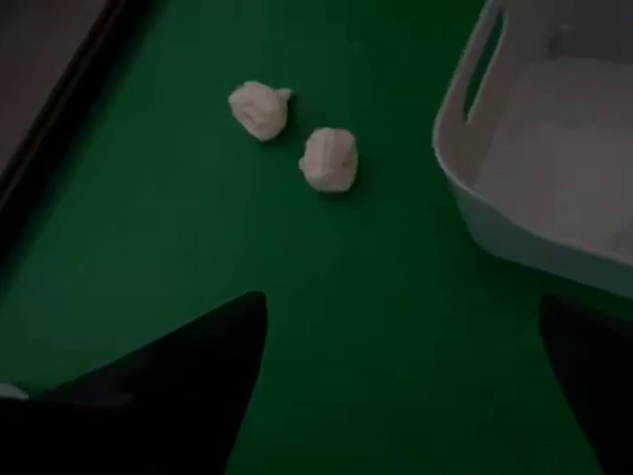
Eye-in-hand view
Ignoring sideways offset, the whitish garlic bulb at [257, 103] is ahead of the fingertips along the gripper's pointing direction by 17.5 cm.
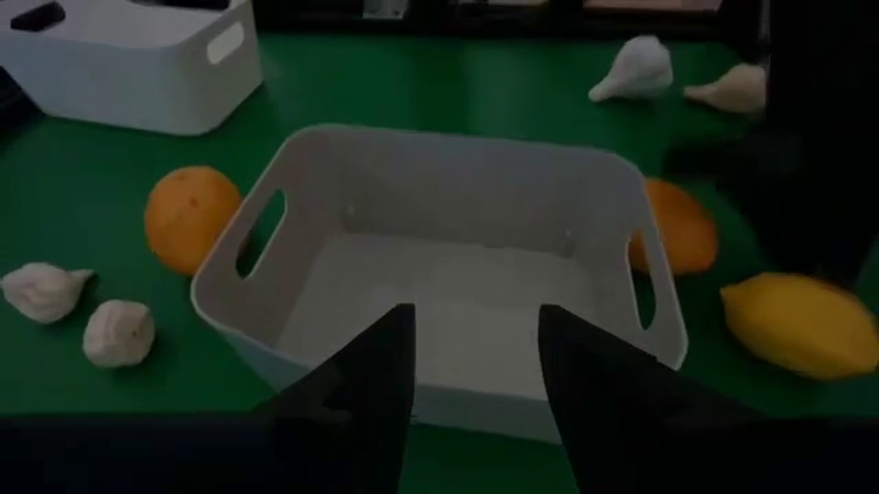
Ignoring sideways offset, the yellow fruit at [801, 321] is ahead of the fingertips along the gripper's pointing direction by 10.6 cm.
